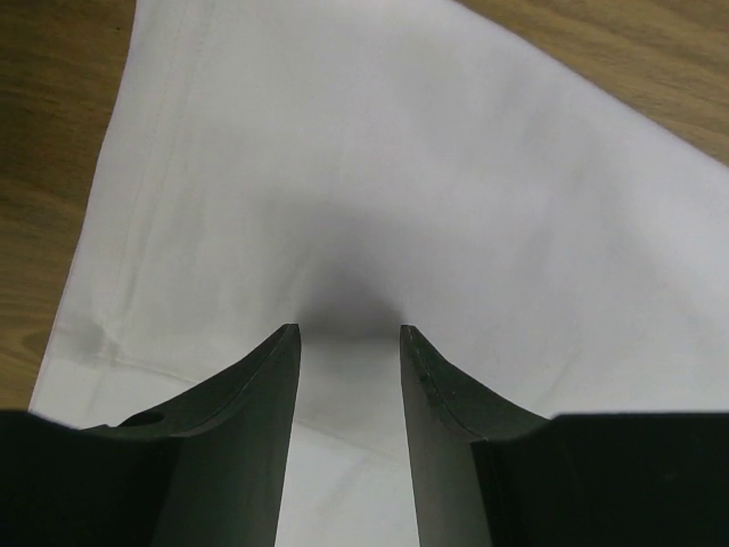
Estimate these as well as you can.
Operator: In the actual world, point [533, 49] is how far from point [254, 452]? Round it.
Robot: 13 centimetres.
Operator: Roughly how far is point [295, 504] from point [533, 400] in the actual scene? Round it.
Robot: 11 centimetres.
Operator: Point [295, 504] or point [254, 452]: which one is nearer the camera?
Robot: Point [254, 452].
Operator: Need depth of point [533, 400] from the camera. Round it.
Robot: 17 centimetres.
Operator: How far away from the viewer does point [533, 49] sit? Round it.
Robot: 13 centimetres.
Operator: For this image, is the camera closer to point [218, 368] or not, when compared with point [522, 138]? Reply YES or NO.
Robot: NO.
